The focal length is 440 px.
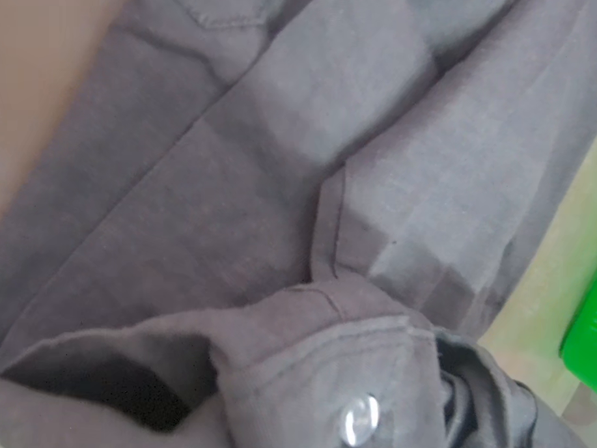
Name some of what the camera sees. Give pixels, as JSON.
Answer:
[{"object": "shiny button", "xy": [360, 424]}]

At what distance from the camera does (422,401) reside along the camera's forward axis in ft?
0.392

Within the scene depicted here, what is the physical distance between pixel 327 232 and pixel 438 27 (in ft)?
0.261

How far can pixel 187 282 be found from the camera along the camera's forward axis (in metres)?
0.129

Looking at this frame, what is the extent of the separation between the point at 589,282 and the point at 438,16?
38.2cm

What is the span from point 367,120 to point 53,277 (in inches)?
4.21

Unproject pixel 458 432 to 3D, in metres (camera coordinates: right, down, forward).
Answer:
(0.061, 0.074, 0.163)

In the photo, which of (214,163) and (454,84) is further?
(454,84)

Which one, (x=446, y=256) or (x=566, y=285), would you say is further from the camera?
(x=566, y=285)

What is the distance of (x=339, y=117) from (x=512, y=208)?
107 mm

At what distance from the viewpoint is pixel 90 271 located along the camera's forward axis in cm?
11.4

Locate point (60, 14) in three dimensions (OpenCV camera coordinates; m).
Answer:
(-0.055, -0.044, 0.102)

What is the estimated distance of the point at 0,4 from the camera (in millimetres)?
95

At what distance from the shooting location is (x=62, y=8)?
0.102 meters

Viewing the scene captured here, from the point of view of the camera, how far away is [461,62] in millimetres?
174

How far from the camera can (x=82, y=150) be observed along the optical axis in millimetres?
108

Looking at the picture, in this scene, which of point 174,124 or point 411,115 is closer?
point 174,124

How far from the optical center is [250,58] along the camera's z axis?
0.126 m
